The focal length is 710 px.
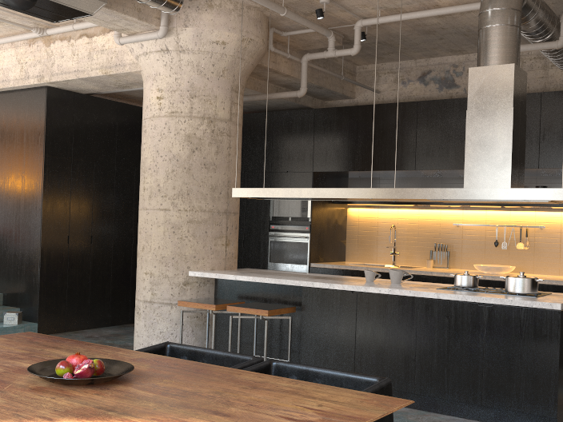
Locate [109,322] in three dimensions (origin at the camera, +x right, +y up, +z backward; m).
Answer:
(-2.30, -1.49, -9.44)

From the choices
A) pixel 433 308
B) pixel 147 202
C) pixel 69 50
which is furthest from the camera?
pixel 69 50

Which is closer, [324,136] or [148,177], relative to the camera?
[148,177]

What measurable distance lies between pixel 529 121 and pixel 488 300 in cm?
330

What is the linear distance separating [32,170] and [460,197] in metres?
5.34

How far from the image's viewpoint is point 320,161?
9.42 metres

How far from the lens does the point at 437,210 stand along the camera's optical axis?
9571 mm

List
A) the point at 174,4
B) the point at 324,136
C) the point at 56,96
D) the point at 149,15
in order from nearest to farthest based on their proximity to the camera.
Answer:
1. the point at 174,4
2. the point at 149,15
3. the point at 56,96
4. the point at 324,136

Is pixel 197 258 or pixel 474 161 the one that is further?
pixel 197 258

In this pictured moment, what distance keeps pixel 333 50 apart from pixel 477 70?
246cm

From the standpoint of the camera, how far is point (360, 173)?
9.40 metres

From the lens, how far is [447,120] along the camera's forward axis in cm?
849

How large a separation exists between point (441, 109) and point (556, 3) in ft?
5.82

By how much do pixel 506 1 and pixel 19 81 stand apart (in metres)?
5.75

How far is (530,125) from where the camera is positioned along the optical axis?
313 inches

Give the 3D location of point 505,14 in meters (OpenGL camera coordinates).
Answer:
(1.79, 1.57, -5.74)

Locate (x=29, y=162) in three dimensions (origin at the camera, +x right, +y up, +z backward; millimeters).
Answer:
(-3081, 592, -8660)

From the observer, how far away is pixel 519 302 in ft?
17.2

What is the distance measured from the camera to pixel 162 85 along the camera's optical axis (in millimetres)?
7246

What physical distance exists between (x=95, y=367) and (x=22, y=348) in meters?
0.82

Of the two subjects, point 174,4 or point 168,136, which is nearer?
point 174,4

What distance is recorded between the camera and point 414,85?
9831 millimetres

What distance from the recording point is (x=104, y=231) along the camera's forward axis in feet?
30.6
